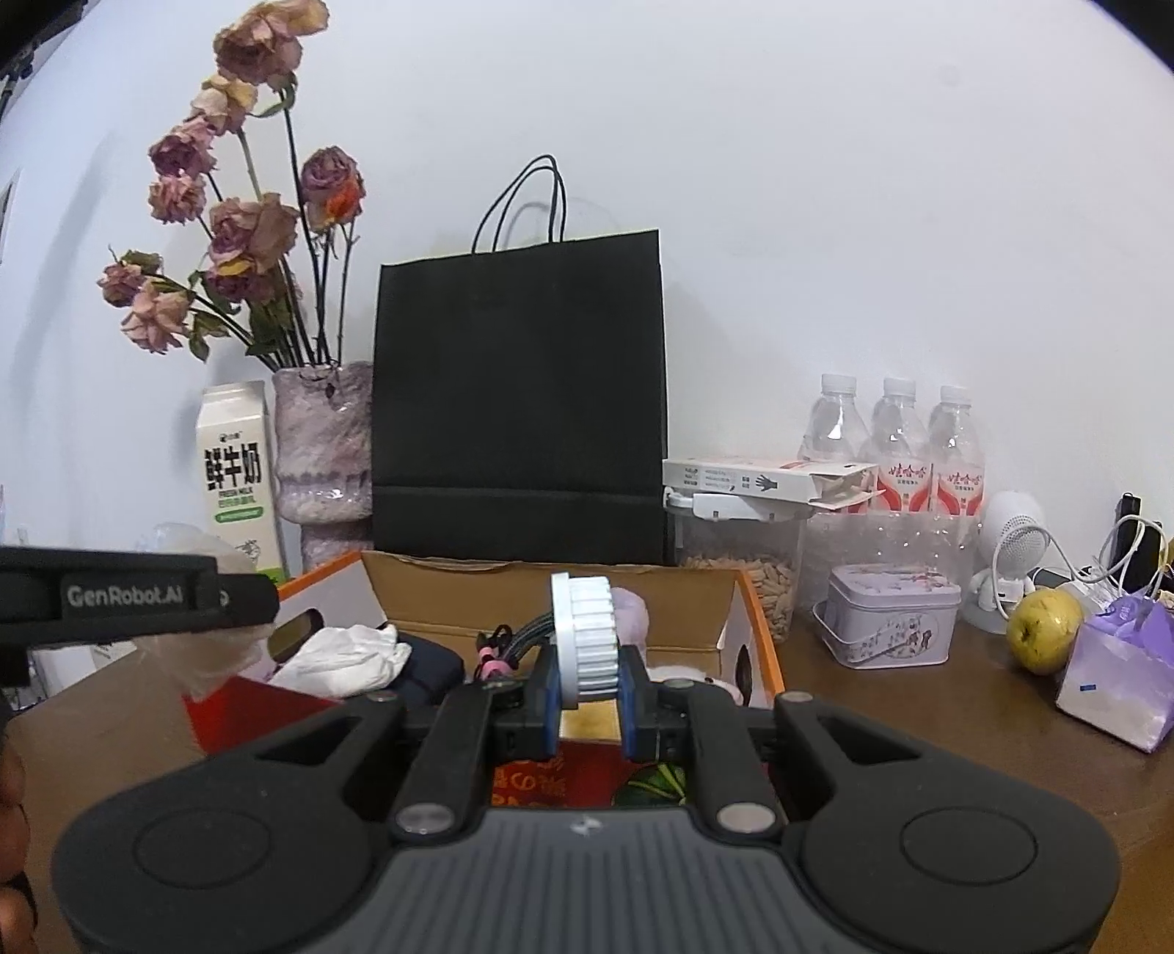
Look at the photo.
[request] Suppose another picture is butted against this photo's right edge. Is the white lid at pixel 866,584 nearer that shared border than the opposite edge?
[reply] yes
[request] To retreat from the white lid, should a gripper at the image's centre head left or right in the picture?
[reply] left
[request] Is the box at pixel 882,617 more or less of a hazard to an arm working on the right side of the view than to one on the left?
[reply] more
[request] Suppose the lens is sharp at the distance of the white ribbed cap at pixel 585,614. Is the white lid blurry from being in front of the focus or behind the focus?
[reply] behind the focus
